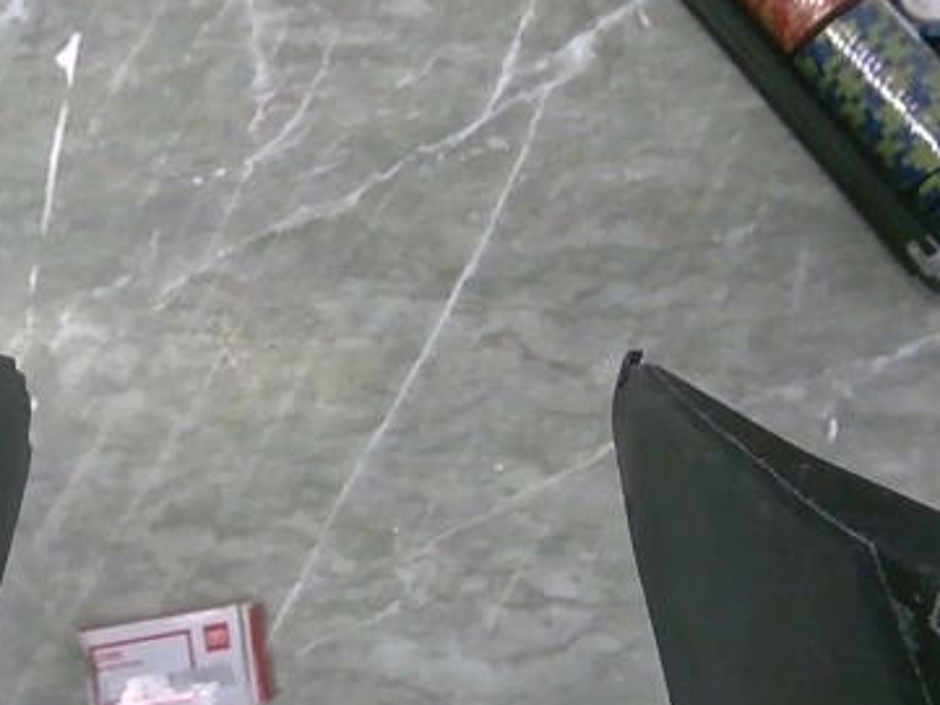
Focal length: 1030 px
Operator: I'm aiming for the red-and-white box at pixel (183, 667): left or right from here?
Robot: Left.
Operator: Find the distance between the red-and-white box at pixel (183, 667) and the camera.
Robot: Roughly 39.7cm.
